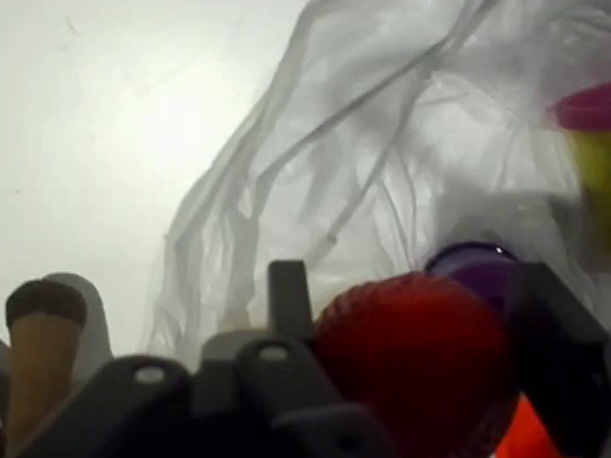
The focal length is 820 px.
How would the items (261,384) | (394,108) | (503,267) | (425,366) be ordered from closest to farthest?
(261,384) → (425,366) → (503,267) → (394,108)

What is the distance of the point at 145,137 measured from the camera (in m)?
0.337

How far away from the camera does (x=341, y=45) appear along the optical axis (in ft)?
0.940

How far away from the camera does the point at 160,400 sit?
112 millimetres

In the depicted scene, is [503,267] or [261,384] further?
[503,267]

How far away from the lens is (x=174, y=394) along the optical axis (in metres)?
0.114

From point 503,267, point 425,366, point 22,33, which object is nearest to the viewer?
point 425,366

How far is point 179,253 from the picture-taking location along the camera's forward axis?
0.934ft

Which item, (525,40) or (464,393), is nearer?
(464,393)

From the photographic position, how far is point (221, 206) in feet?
0.949

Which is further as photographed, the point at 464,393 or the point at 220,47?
the point at 220,47

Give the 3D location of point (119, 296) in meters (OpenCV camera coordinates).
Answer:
(-0.080, 0.029, 0.349)

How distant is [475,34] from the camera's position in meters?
0.308

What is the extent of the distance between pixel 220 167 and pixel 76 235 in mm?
97

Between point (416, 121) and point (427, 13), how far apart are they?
52mm

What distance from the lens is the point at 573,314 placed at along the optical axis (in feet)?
0.475

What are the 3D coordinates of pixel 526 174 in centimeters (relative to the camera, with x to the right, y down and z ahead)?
(8.5, -2.2, 32.4)

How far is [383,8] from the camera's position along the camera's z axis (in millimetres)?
281

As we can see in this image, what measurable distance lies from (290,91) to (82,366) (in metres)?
0.142

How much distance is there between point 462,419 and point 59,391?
0.646ft

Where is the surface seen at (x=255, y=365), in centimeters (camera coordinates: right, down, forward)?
(-0.8, 2.0, 12.4)

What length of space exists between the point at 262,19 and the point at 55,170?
0.354 ft

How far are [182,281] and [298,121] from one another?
70 millimetres
